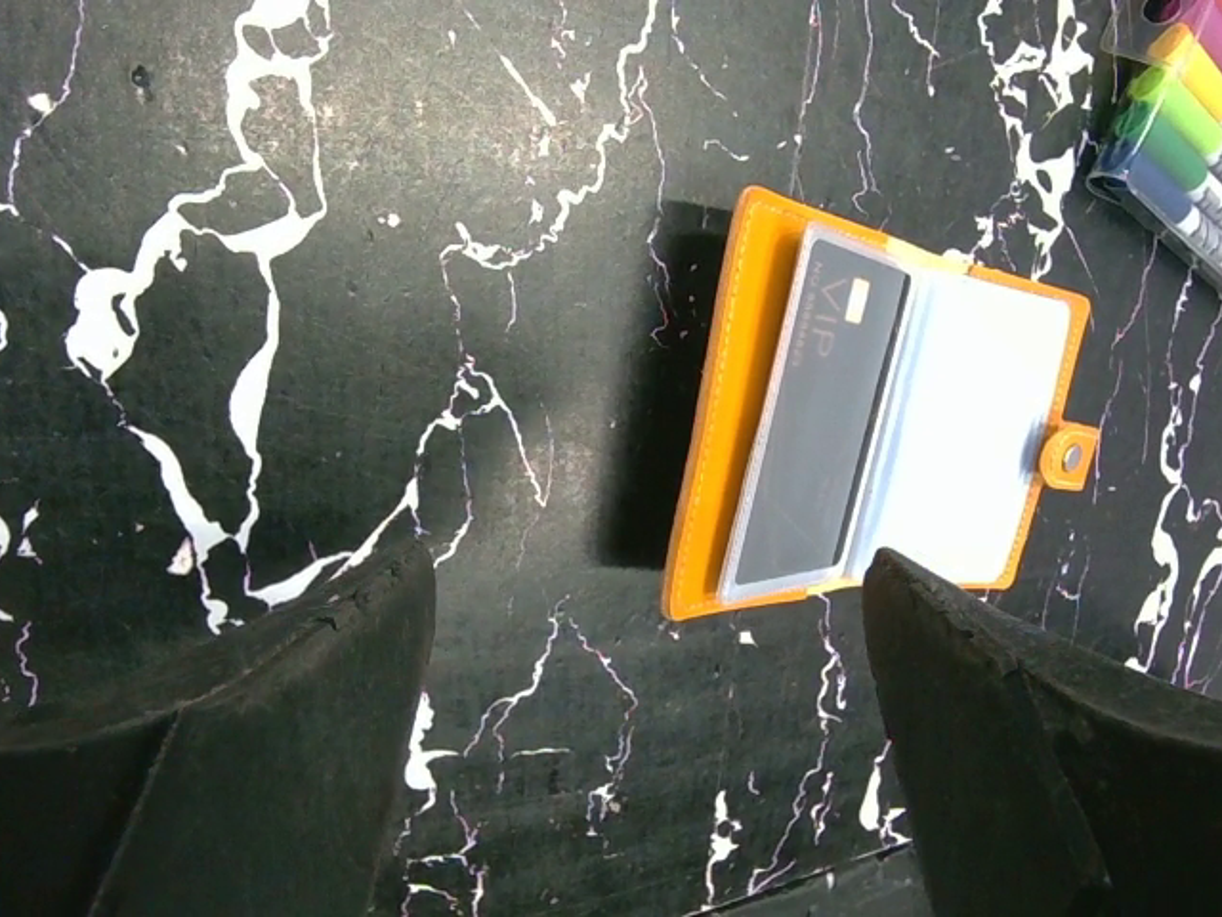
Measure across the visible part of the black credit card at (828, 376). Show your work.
Real size ≈ 8.4 cm
Edges: (781, 575), (858, 252)
Size in pixels = sqrt((858 - 781)^2 + (575 - 252)^2) = 332 px
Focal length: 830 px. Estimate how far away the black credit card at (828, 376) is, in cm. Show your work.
Distance = focal length * real size / size in pixels = 830 * 8.4 / 332 = 21.0 cm
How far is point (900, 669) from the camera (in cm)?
12.6
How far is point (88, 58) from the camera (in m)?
0.143
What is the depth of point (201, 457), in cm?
16.7
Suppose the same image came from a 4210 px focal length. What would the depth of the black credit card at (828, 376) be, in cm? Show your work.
Distance = focal length * real size / size in pixels = 4210 * 8.4 / 332 = 106.5 cm
